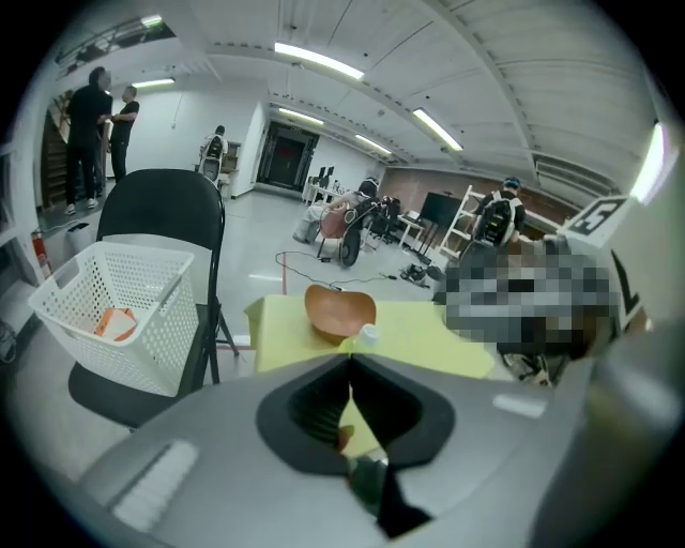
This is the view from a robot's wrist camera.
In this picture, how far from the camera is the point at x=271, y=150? Around 14.3 feet.
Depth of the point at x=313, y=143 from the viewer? Roughly 14.8 feet.
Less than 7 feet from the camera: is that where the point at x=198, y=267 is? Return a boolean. true
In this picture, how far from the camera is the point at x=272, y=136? Somewhere near 13.7 feet.
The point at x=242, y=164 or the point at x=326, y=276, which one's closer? Pretty sure it's the point at x=326, y=276.
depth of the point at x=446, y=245 Estimated at 10.9 feet.
